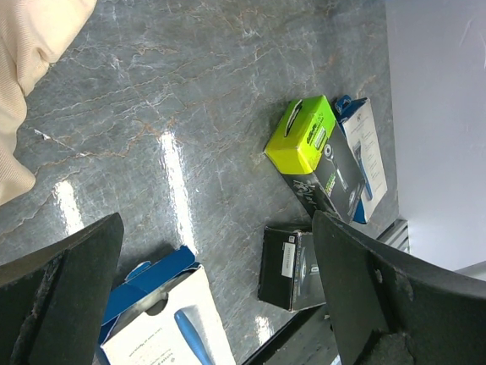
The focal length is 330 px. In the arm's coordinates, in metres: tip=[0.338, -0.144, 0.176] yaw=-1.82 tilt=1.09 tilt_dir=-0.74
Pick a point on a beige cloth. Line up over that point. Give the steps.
Beige cloth: at (11, 24)
Going straight down, the gripper lands at: (82, 203)
Offset right in the image ≈ -0.059 m
Offset up in the image ≈ 0.115 m
Image right, in the arm's axes = (cos(yaw), sin(yaw)) = (cos(-1.82), sin(-1.82)) = (-0.247, -0.969)
Image up, in the arm's axes = (-sin(yaw), cos(yaw)) = (0.969, -0.247)
Move = offset right × image right + offset up × image up = -0.059 × (-0.247, -0.969) + 0.115 × (0.969, -0.247) = (0.126, 0.029) m
New position = tip + move = (0.338, -0.144) + (0.126, 0.029) = (0.464, -0.115) m
Distance to move = √(0.126² + 0.029²) = 0.129 m
Already lined up (within 0.02 m)? 0.129 ≥ 0.02, so no
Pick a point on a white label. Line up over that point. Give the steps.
White label: at (287, 266)
Going straight down, the gripper lands at: (82, 203)
Offset right in the image ≈ 0.235 m
Offset up in the image ≈ -0.086 m
Image right, in the arm's axes = (cos(yaw), sin(yaw)) = (cos(-1.82), sin(-1.82)) = (-0.247, -0.969)
Image up, in the arm's axes = (-sin(yaw), cos(yaw)) = (0.969, -0.247)
Move = offset right × image right + offset up × image up = 0.235 × (-0.247, -0.969) + (-0.086) × (0.969, -0.247) = (-0.141, -0.206) m
New position = tip + move = (0.338, -0.144) + (-0.141, -0.206) = (0.197, -0.350) m
Distance to move = √((-0.141)² + (-0.206)²) = 0.250 m
Already lined up (within 0.02 m)? 0.250 ≥ 0.02, so no
